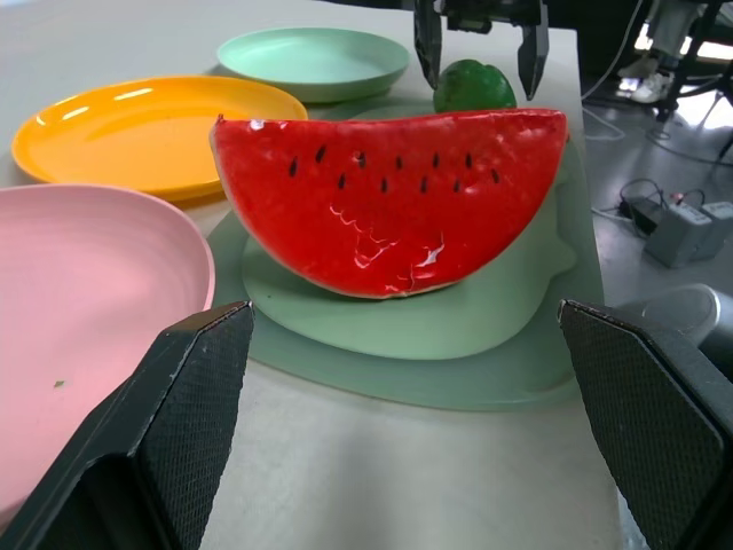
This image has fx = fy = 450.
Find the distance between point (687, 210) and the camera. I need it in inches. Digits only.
52.8

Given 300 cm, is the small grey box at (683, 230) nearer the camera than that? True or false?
true

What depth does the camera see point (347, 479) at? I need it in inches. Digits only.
6.0

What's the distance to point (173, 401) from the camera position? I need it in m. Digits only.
0.064

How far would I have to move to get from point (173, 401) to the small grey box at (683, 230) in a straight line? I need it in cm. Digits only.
160.1

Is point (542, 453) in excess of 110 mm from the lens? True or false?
true

